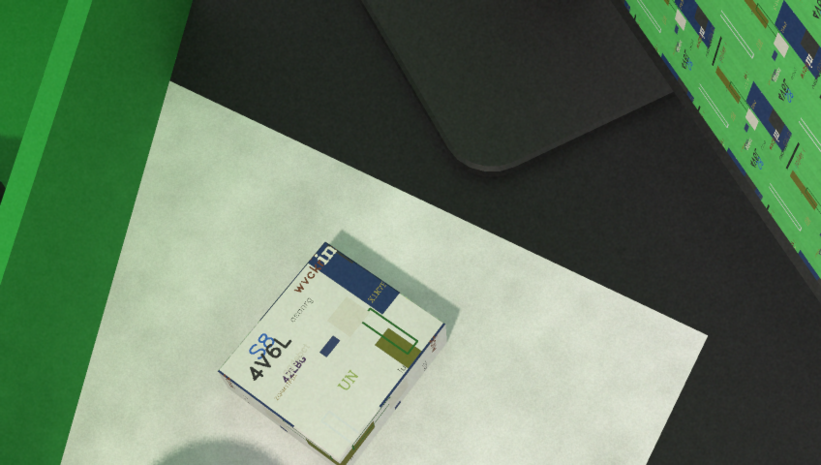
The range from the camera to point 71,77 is 55 cm.
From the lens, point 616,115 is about 65 cm away.
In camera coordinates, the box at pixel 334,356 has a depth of 58 cm.
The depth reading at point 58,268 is 57 cm.
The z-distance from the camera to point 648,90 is 66 cm.
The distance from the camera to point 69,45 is 55 cm.
